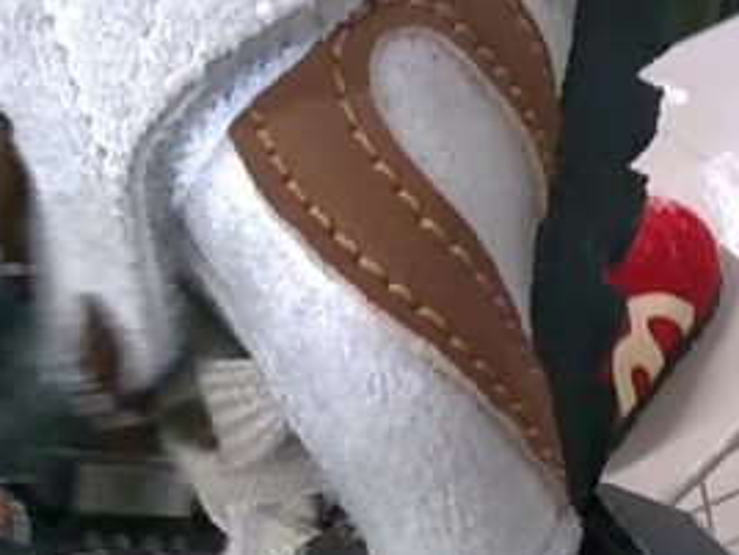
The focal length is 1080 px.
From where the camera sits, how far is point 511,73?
90mm

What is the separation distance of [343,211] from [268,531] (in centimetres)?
3.7

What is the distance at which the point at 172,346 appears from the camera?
3.69 inches

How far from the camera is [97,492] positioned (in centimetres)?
18.0

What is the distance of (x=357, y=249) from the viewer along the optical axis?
0.234ft

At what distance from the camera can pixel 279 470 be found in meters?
0.096

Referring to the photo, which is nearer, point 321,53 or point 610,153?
point 321,53

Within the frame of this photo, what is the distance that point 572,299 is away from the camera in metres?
0.100

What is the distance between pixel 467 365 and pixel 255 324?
1.5 cm

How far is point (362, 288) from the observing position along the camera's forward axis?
0.070 m

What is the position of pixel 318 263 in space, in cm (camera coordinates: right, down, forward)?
(-0.3, -0.1, 7.1)

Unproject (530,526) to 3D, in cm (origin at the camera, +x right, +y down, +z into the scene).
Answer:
(1.0, 1.6, 6.8)

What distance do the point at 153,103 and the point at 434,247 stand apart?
0.022 metres

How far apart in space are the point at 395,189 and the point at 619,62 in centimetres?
4.5

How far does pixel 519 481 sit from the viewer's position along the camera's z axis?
0.068 metres

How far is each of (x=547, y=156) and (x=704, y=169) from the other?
0.518m

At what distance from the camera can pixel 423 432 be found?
0.219ft

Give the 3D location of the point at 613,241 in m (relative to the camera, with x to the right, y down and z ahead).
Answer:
(0.024, -0.003, 0.107)
